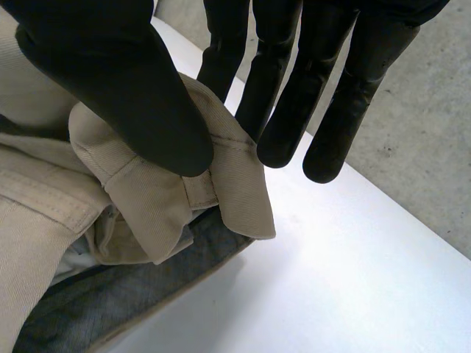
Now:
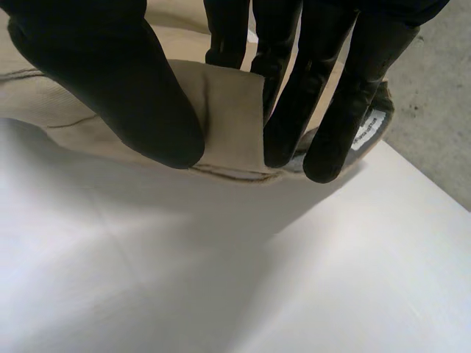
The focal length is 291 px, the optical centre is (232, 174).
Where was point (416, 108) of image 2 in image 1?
[389, 149]
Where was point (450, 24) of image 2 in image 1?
[411, 82]
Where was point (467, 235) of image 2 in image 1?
[442, 261]
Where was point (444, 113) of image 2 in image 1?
[413, 154]
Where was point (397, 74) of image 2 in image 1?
[371, 119]
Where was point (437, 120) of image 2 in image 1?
[407, 159]
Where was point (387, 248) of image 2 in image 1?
[385, 286]
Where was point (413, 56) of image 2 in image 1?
[384, 105]
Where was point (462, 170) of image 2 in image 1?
[431, 202]
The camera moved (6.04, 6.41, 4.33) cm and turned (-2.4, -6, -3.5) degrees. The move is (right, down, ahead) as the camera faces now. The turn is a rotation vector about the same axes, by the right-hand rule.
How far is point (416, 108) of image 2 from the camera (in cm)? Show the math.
Same point in image 1: (389, 149)
Lens distortion: small
With the camera's turn undone = (389, 149) rotated by (2.4, 6, 3.5) degrees = (433, 146)
Disparity in y = 146 - 108 = 38 px
Pixels from centre = 146 - 174 = -28 px
Depth = (focal length * move down - pixels from centre * move ahead) / disparity = (291 * 6.41 - (-28) * 4.33) / 38 = (1865.31 - (-121.24)) / 38 = 1986.55 / 38 = 52.3 cm
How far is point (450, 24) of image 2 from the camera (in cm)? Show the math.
Same point in image 1: (411, 82)
Lens distortion: small
With the camera's turn undone = (411, 82) rotated by (2.4, 6, 3.5) degrees = (465, 74)
Disparity in y = 74 - 24 = 50 px
Pixels from centre = 74 - 174 = -100 px
Depth = (focal length * move down - pixels from centre * move ahead) / disparity = (291 * 6.41 - (-100) * 4.33) / 50 = (1865.31 - (-433)) / 50 = 2298.31 / 50 = 46.0 cm
